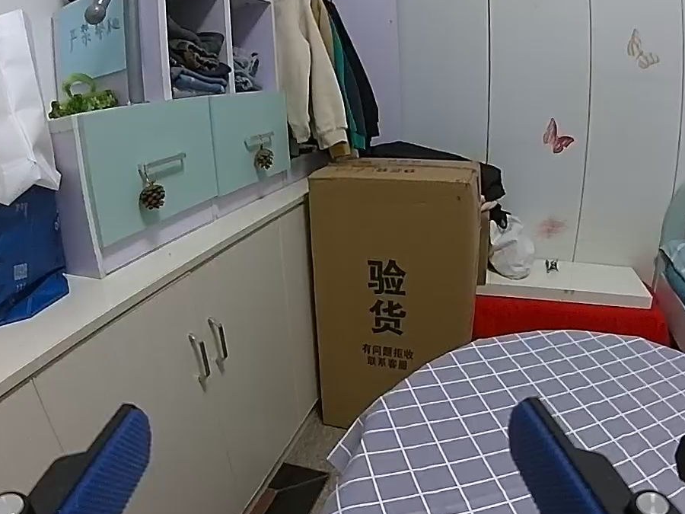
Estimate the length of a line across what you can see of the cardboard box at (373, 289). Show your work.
Physical span ≈ 46.2 cm
Edge pixels: (313, 294), (476, 283)
Apparent span = √((476 - 313)² + (294 - 283)²) = 163 px
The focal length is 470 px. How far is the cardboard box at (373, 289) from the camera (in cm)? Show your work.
Distance = focal length · physical span / apparent span = 470 · 46.2 / 163 = 133.2 cm
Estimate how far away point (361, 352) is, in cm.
138.8
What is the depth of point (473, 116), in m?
1.670
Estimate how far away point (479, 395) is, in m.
0.535
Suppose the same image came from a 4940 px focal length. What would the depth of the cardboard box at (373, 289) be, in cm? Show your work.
Distance = focal length · physical span / apparent span = 4940 · 46.2 / 163 = 1400.2 cm
